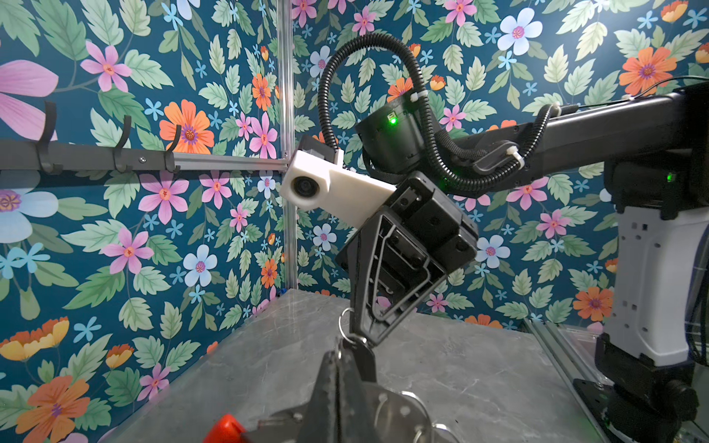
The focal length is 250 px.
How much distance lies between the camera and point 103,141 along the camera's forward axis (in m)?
0.373

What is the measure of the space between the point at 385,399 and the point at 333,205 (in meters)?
0.135

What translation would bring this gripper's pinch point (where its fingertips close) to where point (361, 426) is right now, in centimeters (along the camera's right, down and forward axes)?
(0.6, -0.4, -3.3)

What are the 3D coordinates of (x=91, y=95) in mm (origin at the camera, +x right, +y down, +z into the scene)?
(-356, -175, 356)

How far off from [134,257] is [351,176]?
17.38 inches

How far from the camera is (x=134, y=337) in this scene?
1.425 feet

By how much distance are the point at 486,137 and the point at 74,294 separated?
22.22 inches

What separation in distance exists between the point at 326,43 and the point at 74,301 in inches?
31.28

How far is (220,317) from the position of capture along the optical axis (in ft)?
2.013

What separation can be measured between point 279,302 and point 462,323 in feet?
1.721

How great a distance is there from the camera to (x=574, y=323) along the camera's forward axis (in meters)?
0.657

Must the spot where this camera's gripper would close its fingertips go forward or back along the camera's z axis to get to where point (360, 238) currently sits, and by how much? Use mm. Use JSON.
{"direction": "forward", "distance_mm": 96}

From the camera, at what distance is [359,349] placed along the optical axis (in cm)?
13.5

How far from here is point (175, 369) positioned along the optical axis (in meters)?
0.506

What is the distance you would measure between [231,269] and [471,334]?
630 millimetres

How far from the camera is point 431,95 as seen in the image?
2.200 ft

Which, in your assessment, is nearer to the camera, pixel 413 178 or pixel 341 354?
pixel 341 354

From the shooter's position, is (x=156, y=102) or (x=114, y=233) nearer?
(x=114, y=233)

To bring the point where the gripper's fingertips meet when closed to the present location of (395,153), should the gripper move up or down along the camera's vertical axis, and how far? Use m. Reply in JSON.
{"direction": "up", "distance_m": 0.115}

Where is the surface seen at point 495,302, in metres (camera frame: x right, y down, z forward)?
(0.448, 0.212, 0.715)

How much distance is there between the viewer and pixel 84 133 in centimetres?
35.2

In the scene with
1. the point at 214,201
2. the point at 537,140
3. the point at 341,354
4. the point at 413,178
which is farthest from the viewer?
the point at 214,201

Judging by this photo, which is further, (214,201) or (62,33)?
(214,201)

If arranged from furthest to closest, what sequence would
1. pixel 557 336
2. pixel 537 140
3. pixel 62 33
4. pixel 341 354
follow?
1. pixel 557 336
2. pixel 62 33
3. pixel 537 140
4. pixel 341 354

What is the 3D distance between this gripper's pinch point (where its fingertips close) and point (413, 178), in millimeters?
128

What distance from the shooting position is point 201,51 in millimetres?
511

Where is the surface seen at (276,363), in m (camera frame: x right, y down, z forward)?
(-0.135, 0.276, 0.527)
